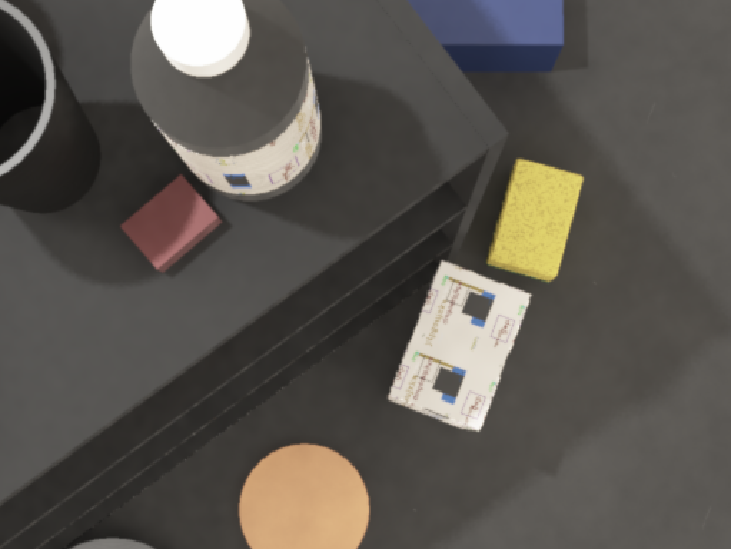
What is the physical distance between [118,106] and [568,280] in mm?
524

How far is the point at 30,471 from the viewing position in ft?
1.66

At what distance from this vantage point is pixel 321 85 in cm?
52.4

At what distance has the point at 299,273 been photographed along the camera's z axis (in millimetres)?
514

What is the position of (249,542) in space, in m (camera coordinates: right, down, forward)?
(-0.093, 0.215, 0.937)

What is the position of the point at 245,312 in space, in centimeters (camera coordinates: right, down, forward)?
(-5.3, 1.7, 51.2)

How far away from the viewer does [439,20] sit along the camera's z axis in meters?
0.92

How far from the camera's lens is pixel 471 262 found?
38.01 inches

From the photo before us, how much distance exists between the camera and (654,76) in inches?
38.65

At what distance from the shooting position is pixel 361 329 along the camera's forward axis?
94.9cm

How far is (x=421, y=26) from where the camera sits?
526 mm

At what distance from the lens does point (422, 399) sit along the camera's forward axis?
0.76m

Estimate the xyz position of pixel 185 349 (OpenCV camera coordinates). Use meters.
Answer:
(-0.079, 0.033, 0.511)

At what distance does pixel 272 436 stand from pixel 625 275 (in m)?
0.32
